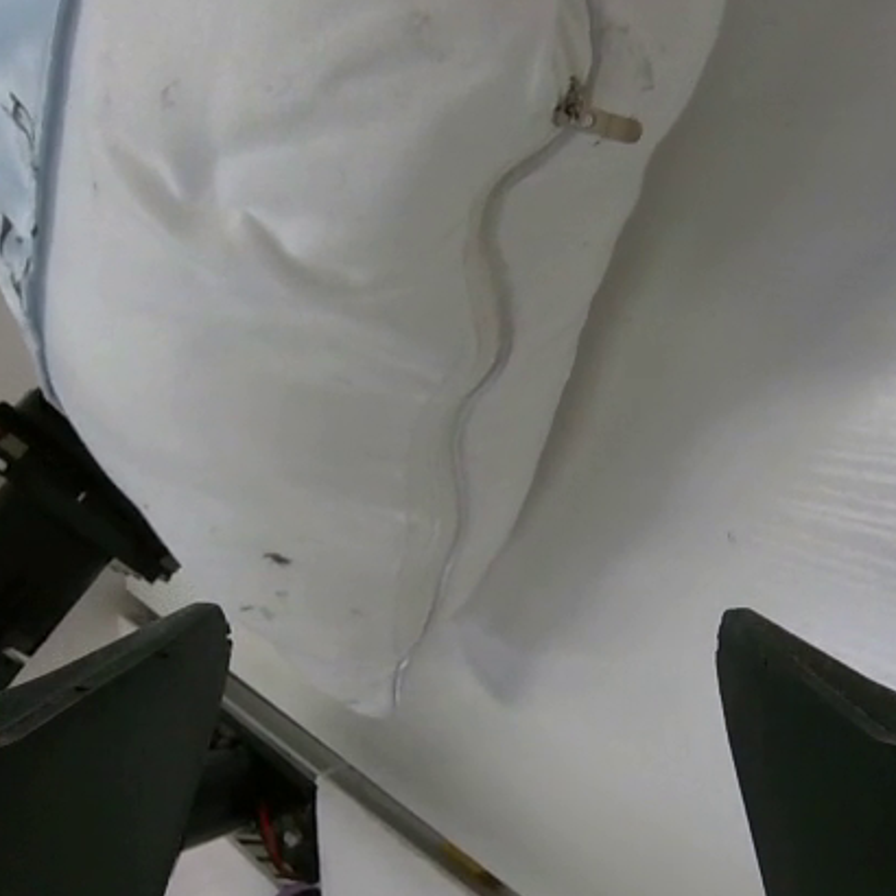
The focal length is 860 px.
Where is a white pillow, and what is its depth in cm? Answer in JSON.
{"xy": [331, 226], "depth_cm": 17.2}
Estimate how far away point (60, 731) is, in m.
0.094
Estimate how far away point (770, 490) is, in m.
0.269
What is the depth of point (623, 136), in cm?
17.1
